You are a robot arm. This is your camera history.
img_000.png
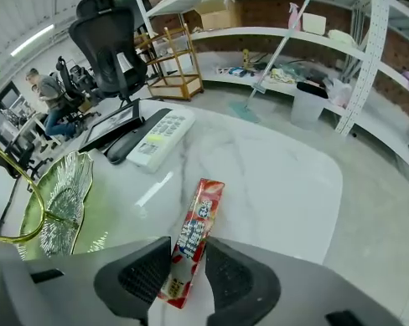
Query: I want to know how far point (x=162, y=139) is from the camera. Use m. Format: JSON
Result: {"value_m": 0.169}
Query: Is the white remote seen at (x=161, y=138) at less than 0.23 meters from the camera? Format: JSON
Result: {"value": true}
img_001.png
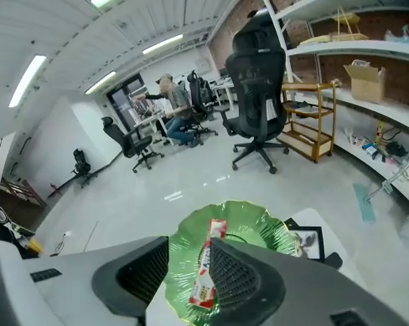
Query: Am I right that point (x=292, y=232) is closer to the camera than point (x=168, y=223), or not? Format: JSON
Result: {"value": true}
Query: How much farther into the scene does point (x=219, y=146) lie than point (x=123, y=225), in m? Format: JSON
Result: {"value_m": 0.761}
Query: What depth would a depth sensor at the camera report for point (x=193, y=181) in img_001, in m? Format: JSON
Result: {"value_m": 1.463}
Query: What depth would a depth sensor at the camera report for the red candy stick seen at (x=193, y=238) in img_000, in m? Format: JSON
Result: {"value_m": 0.097}
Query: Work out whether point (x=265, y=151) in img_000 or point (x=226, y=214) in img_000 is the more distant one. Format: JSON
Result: {"value": "point (x=265, y=151) in img_000"}
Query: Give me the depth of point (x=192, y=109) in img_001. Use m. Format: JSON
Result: {"value_m": 2.017}
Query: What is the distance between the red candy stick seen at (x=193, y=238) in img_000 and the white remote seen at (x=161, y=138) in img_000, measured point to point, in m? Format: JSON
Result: {"value_m": 0.134}
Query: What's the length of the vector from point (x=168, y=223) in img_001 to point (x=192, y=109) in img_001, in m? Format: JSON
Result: {"value_m": 1.745}
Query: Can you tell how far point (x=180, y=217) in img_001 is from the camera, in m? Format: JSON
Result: {"value_m": 1.066}
